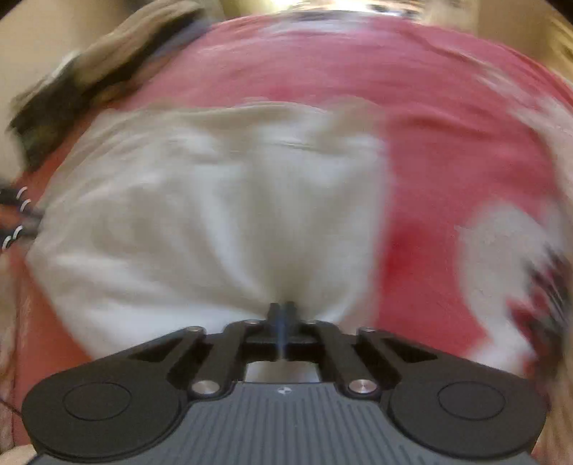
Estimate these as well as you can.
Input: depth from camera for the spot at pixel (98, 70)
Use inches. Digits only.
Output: 15.9
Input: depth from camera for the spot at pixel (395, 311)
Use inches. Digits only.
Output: 6.5
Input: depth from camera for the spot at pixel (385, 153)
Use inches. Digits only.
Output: 9.3
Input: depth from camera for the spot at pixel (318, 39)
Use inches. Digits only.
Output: 15.4
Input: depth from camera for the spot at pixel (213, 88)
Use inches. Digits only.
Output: 14.7
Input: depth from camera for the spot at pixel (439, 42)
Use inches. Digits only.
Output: 12.9
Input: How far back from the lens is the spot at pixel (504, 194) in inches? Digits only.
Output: 7.1
